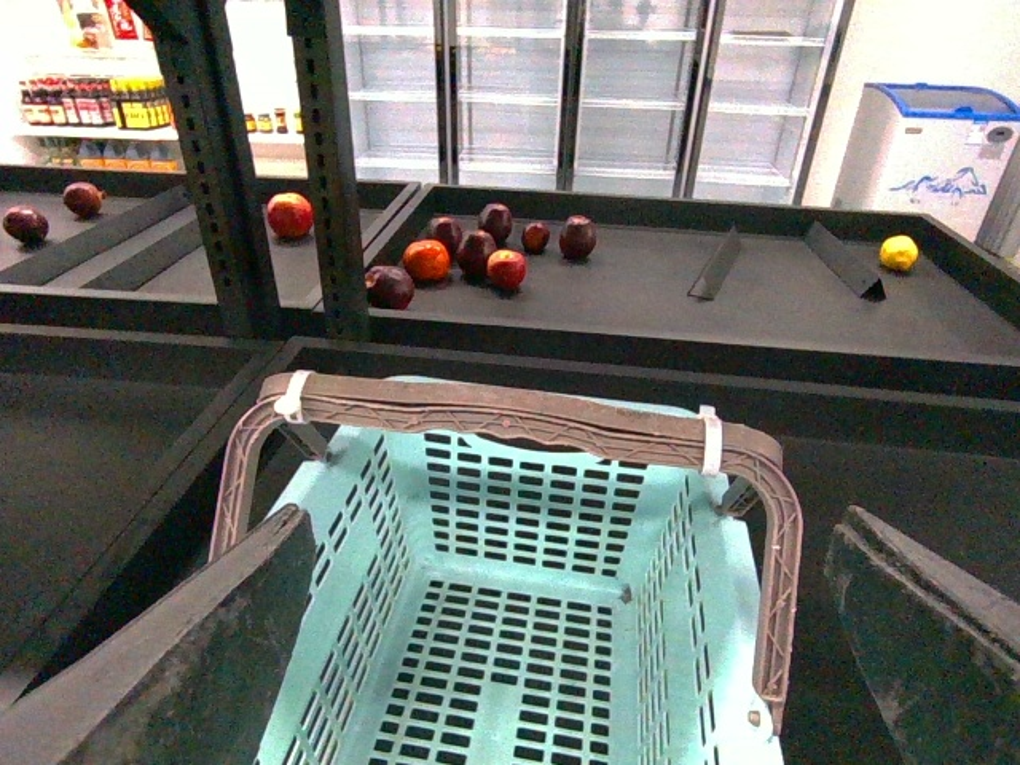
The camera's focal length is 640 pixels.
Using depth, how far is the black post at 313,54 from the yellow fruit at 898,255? Approximately 48.4 inches.
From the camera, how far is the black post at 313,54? 26.4 inches from the camera.
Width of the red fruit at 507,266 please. My estimate is 3.0 inches.
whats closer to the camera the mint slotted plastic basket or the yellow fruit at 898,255 I'd say the mint slotted plastic basket.
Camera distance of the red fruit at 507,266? It's about 47.3 inches away.
